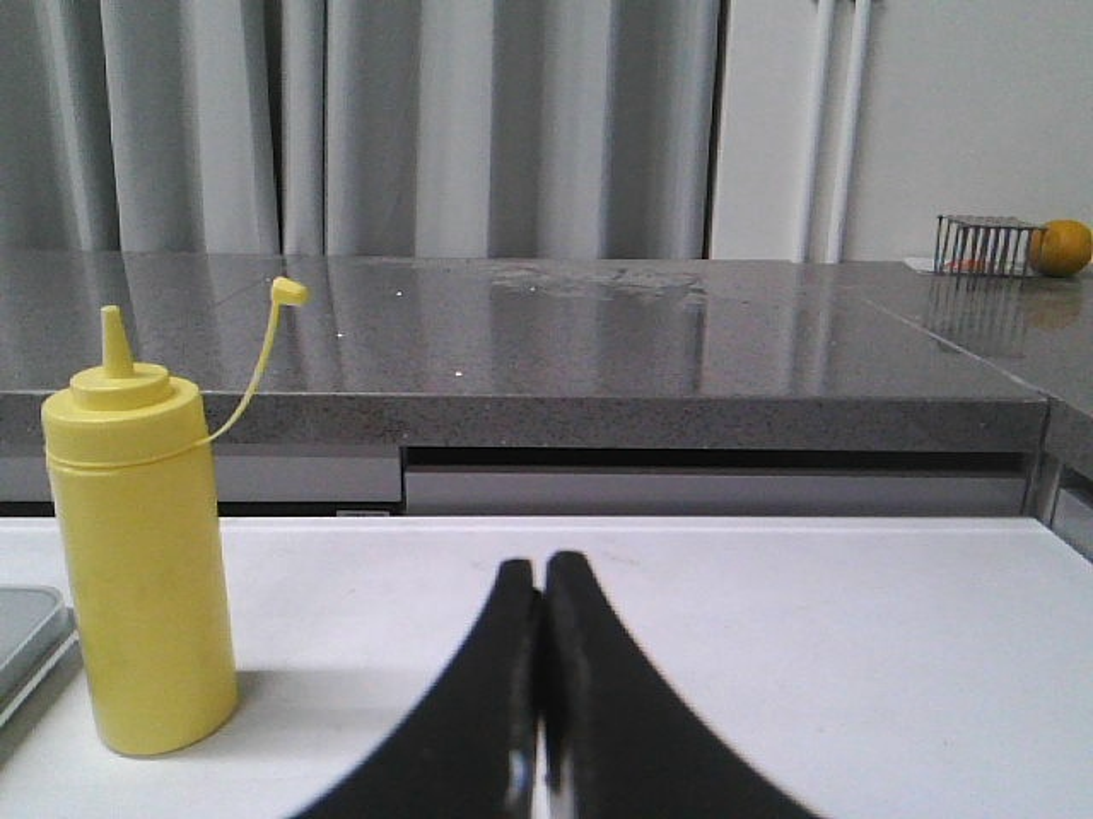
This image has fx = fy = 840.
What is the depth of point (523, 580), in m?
0.104
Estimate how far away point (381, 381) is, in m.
0.614
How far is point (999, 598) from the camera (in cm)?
51.7
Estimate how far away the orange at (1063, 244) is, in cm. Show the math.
Real size: about 7.1 cm
Edges: (1063, 219), (1063, 277)
Size in the image = 277 - 219 = 58 px
Distance = focal length * real size / size in the image = 840 * 7.1 / 58 = 102.8 cm
